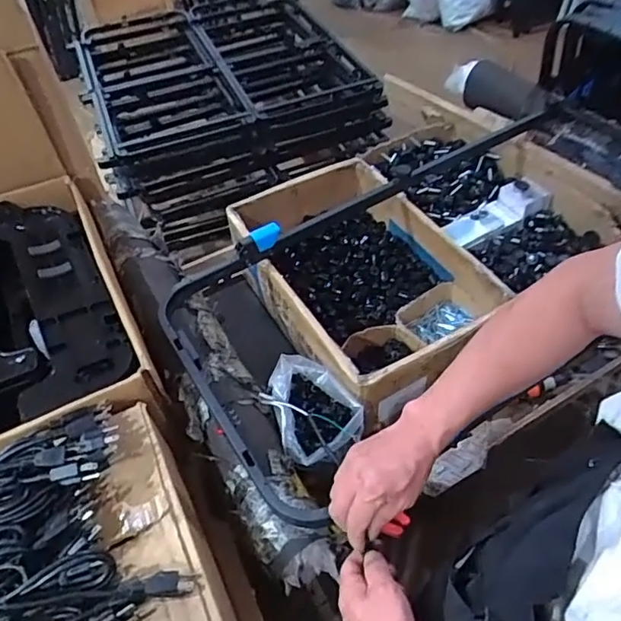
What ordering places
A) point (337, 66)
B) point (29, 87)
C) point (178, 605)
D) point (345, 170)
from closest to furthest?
1. point (178, 605)
2. point (29, 87)
3. point (345, 170)
4. point (337, 66)

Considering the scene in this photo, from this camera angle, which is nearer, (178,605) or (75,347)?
(178,605)

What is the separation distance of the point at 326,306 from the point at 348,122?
1198mm

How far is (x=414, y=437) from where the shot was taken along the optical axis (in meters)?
0.603

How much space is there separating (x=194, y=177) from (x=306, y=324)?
130.5cm

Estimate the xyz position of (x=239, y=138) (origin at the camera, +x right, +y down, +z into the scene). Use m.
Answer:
(-0.267, -0.645, 2.005)

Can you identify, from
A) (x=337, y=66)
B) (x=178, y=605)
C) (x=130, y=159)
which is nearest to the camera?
(x=178, y=605)

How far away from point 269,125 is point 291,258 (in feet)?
3.313

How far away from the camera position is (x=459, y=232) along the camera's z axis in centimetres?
118.8

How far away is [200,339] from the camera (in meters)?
0.881

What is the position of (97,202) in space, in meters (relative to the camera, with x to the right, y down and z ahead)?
(-0.471, -0.238, 1.177)

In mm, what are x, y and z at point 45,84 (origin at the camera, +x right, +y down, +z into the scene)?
(-508, -434, 1021)

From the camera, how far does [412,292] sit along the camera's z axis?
1.118 meters

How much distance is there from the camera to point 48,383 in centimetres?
77.5

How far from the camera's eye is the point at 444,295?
1.080m

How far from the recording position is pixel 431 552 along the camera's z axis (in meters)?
1.412

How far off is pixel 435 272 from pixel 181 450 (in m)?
0.616

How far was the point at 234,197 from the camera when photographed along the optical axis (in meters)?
2.137

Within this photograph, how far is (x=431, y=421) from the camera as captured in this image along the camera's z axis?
0.600 metres

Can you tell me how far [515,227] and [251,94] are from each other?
64.73 inches

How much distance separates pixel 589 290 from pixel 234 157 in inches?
67.28

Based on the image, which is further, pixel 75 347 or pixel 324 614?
pixel 324 614
